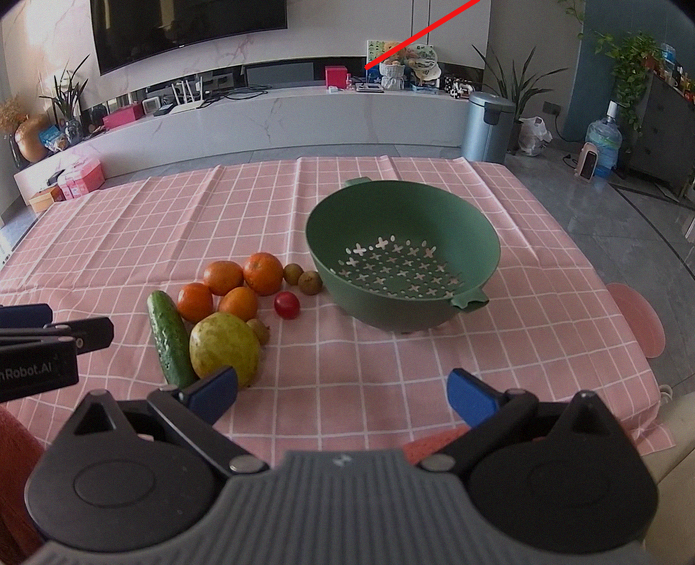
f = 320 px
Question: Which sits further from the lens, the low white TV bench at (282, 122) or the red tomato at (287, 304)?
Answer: That's the low white TV bench.

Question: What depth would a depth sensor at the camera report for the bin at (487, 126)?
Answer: Estimated at 130.8 cm.

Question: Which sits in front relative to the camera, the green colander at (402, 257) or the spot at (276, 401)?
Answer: Going with the spot at (276, 401).

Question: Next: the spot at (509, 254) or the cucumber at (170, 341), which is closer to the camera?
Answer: The closer one is the cucumber at (170, 341).

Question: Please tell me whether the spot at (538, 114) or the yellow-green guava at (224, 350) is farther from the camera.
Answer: The farther one is the spot at (538, 114).

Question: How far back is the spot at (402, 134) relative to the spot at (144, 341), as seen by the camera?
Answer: Approximately 134.7 cm.

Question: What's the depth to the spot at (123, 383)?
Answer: Looks like 27.6 cm.

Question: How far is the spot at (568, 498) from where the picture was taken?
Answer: About 4.0 cm from the camera.

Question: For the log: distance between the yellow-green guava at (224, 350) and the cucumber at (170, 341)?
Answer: About 7.0 cm.

